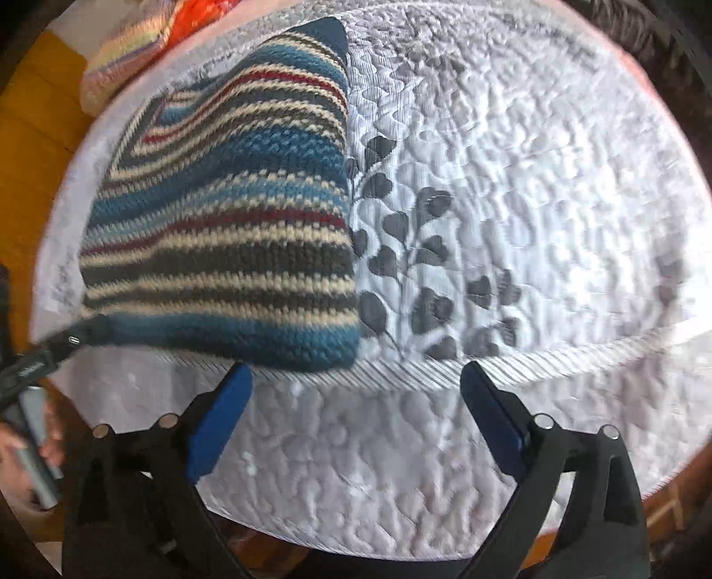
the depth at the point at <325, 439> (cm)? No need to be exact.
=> 16 cm.
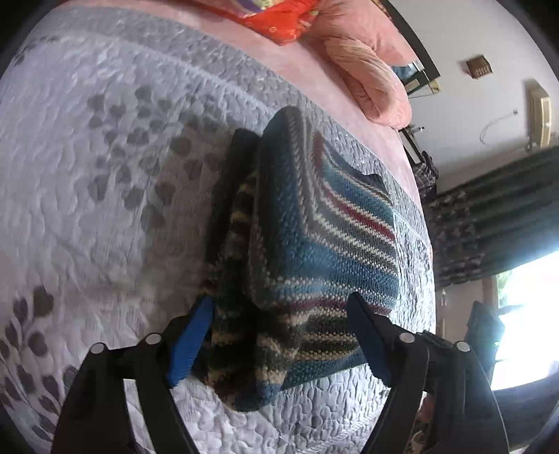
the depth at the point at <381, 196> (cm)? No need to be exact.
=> 25 cm.
